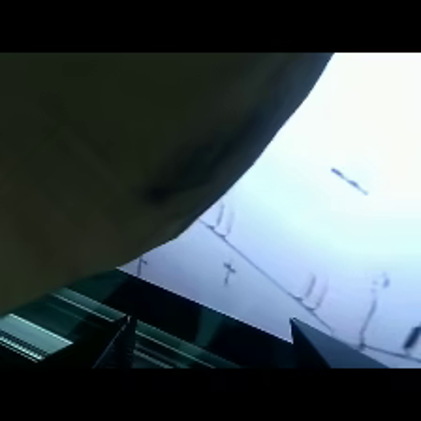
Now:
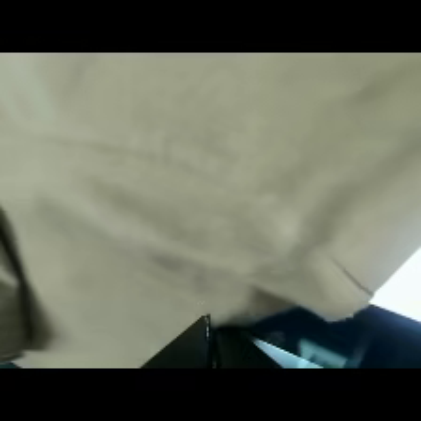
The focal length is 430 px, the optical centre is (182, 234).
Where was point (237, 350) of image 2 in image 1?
on the gripper
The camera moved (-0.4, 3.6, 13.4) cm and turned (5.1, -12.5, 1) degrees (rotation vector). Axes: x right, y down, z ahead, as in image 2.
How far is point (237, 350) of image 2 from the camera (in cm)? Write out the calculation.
Same point in image 1: it moves with the camera, so can't triangulate
Estimated depth ≈ 14.9 cm
